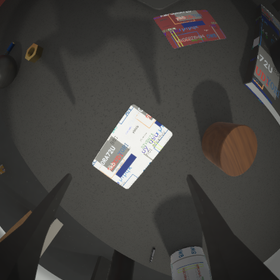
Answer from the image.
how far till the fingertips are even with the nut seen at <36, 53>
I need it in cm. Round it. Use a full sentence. Counting only the direction the gripper points, the nut seen at <36, 53> is ahead of the jaw tips by 9 cm.
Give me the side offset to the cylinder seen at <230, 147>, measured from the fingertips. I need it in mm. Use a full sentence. Lining my fingers up with the cylinder seen at <230, 147> takes a sideways move of 88 mm right.
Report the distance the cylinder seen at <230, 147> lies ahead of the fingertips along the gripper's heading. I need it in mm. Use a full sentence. The forward offset of the cylinder seen at <230, 147> from the gripper's fingertips along the gripper's pointing direction is 13 mm.
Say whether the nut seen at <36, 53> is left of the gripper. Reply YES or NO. YES
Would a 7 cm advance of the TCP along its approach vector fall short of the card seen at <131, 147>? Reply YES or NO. NO
